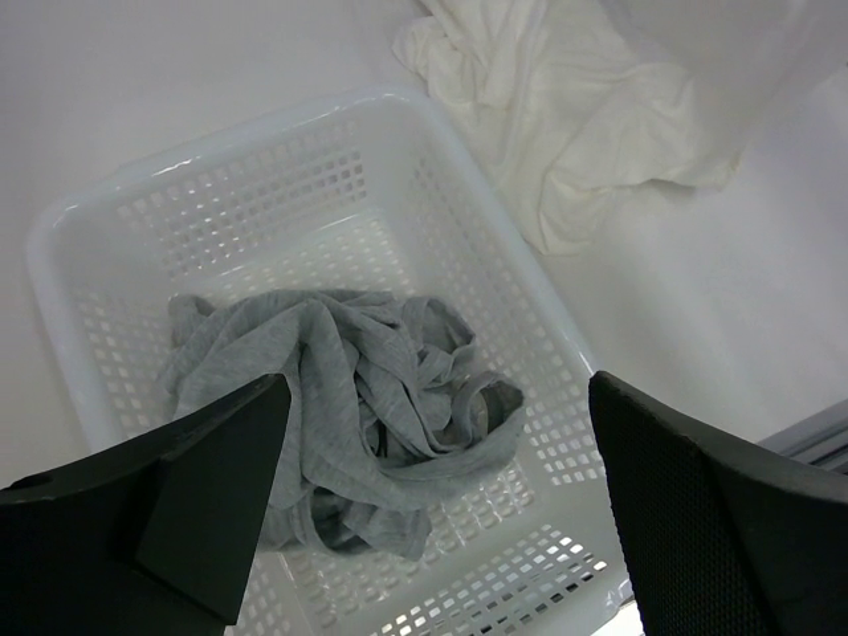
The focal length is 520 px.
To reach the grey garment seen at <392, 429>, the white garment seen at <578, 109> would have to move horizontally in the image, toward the left.
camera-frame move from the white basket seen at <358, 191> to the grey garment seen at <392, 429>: 3.4 centimetres to the right, 16.3 centimetres down and 9.6 centimetres back
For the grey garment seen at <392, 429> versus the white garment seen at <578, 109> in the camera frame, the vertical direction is down.
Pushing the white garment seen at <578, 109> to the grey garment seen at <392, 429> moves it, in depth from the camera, closer
